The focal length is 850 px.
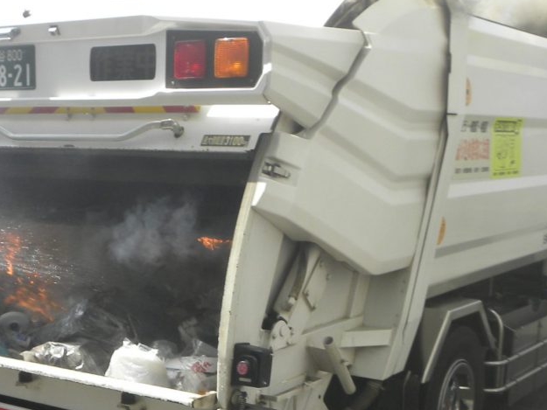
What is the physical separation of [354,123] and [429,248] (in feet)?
2.77

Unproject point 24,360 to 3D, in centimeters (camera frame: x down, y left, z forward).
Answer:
(69, 110, 384)

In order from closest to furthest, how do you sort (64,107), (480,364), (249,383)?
(249,383) → (64,107) → (480,364)

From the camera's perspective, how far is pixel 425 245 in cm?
400

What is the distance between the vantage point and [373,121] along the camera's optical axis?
11.9 feet

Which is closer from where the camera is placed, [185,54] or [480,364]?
[185,54]

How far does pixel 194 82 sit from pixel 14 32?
1035 mm

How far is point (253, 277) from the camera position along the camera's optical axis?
3208 millimetres

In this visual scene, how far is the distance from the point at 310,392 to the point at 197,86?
1.37 meters

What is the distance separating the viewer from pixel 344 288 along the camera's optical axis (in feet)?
12.2

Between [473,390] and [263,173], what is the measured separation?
2195 mm

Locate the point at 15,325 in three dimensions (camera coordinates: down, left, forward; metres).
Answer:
(0.61, 1.29, 4.36)

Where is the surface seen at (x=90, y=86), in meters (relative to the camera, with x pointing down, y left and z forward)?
(-0.51, 0.78, 3.68)

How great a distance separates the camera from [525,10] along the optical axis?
17.6 ft

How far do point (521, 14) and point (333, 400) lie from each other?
2899 mm

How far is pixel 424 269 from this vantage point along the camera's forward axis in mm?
4005

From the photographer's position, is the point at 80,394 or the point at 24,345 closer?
the point at 80,394

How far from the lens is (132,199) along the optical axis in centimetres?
425

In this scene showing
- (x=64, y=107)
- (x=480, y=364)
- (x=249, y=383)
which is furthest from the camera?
(x=480, y=364)

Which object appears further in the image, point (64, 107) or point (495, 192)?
point (495, 192)

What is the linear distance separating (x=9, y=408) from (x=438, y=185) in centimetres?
221

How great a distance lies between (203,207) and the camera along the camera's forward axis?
4.02m

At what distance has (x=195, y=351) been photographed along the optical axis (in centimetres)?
382
